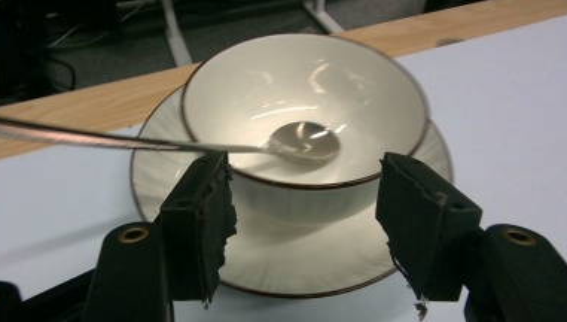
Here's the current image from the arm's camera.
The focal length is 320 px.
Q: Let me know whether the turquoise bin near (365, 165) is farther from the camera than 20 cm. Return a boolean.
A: I don't see a turquoise bin.
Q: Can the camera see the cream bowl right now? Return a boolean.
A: True
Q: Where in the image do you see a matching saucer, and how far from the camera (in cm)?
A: (295, 257), 16.5 cm
